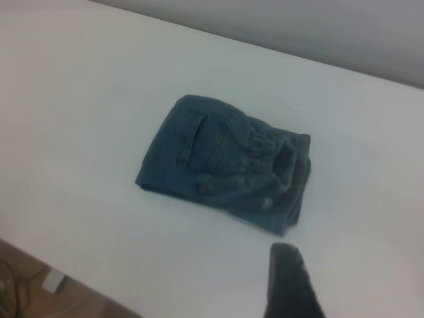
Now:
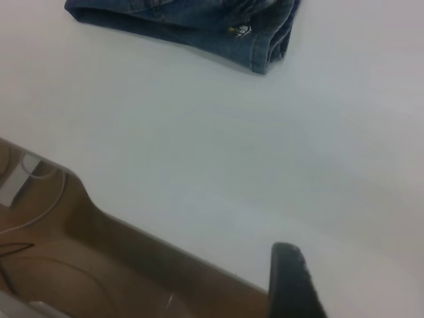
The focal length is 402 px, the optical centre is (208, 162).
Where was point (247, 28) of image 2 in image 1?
[269, 199]
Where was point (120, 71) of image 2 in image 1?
[175, 232]
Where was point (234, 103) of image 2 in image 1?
[261, 261]
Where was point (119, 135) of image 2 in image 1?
[176, 287]
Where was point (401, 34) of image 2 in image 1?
[387, 204]
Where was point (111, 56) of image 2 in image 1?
[168, 219]
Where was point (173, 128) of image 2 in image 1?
[217, 282]
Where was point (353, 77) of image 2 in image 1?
[351, 241]
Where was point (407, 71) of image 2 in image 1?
[392, 237]
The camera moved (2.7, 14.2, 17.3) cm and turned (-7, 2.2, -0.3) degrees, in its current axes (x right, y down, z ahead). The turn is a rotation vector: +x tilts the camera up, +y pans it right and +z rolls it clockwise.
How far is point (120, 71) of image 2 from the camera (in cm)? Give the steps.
In image 1: (175, 232)
Lens distortion: small
Without the rotation = (175, 232) rotated by (7, -2.2, 0.3) degrees = (160, 182)
Disparity in y = 182 − 71 = 111 px
Pixels from centre = 182 − 162 = 20 px
Depth = (focal length × move down − pixels from centre × move ahead) ÷ disparity = (402 × 14.2 − 20 × 17.3) ÷ 111 = (5708.4 − 346) ÷ 111 = 5362.4 ÷ 111 = 48.3 cm
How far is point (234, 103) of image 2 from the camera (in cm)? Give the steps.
In image 1: (261, 261)
Lens distortion: small
Without the rotation = (261, 261) rotated by (7, -2.2, 0.3) degrees = (244, 210)
Disparity in y = 210 − 103 = 107 px
Pixels from centre = 210 − 162 = 48 px
Depth = (focal length × move down − pixels from centre × move ahead) ÷ disparity = (402 × 14.2 − 48 × 17.3) ÷ 107 = (5708.4 − 830.4) ÷ 107 = 4878 ÷ 107 = 45.6 cm
